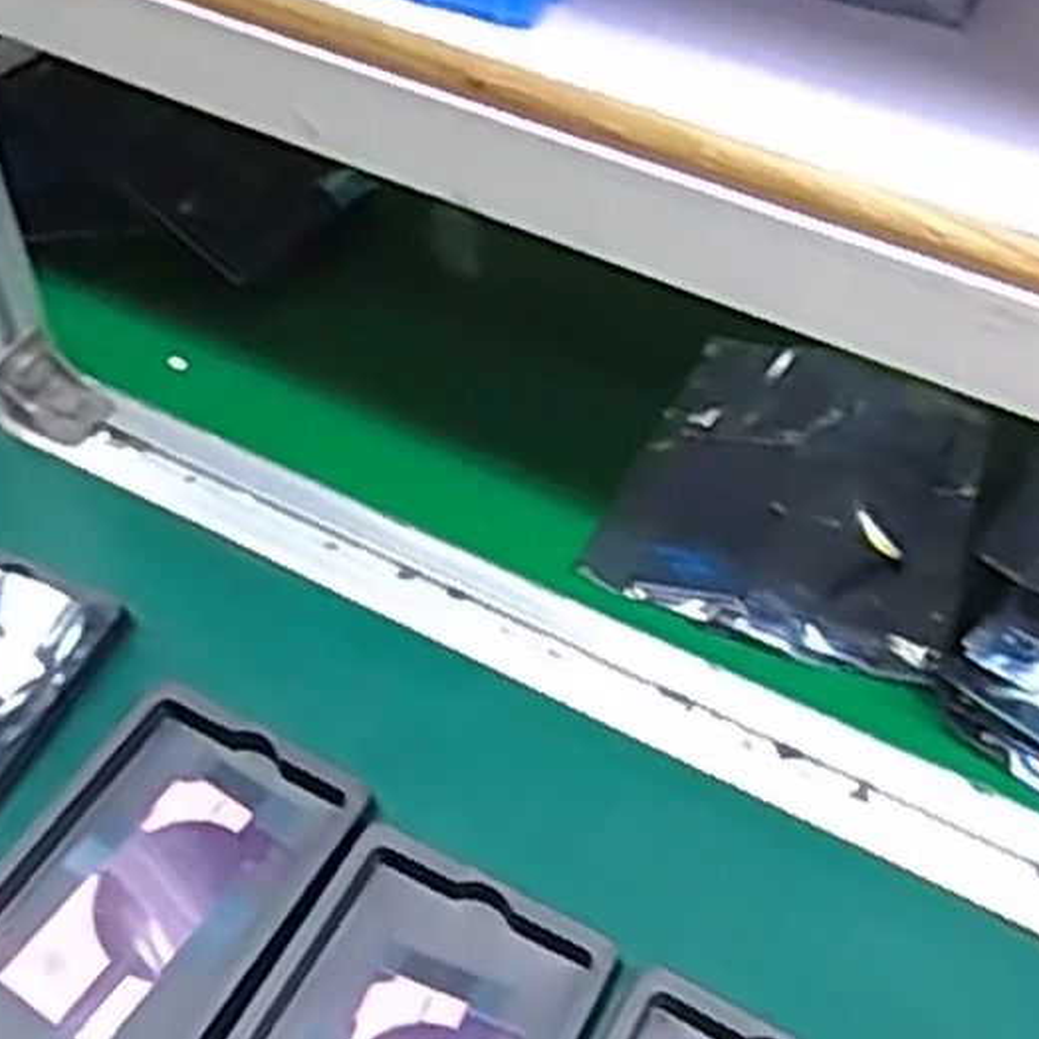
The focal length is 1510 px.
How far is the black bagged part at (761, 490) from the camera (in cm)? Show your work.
Edges: (627, 471), (964, 594)
True span ~ 14.4 cm
Apparent span = sqrt((964 - 627)**2 + (594 - 471)**2) = 359 px
Distance from the camera = focal length * true span / apparent span = 1510 * 14.4 / 359 = 60.6 cm
